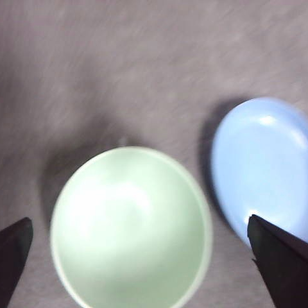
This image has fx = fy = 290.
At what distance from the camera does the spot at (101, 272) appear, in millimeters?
259

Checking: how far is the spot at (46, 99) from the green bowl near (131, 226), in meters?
0.153

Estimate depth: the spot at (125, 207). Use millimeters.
296

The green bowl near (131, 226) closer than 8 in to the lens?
No.

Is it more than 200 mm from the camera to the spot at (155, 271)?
Yes.

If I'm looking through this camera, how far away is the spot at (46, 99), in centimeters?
28.5

